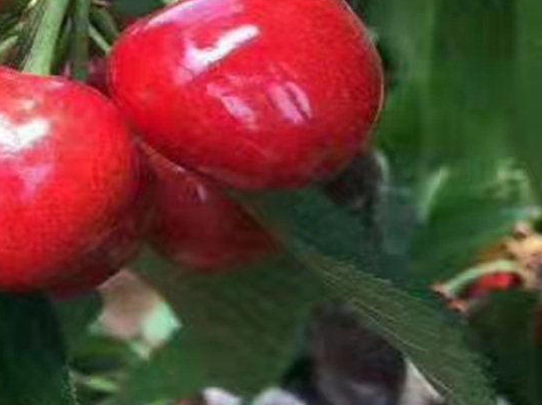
Q1. At what distance from the camera does the red cherry at (x=251, y=81) appear?
A1. That's 196 mm.

